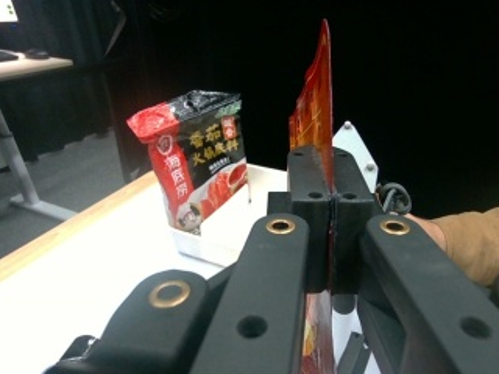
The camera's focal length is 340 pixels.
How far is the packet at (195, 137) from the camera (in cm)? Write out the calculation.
Physical size ≈ 15.8 cm
Endpoints: (178, 97), (222, 203)
Apparent size = √((222 - 178)² + (203 - 97)²) = 115 px
Depth = focal length · physical size / apparent size = 340 · 15.8 / 115 = 46.7 cm
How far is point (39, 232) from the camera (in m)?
1.566
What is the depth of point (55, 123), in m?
2.209
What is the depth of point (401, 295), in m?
0.061
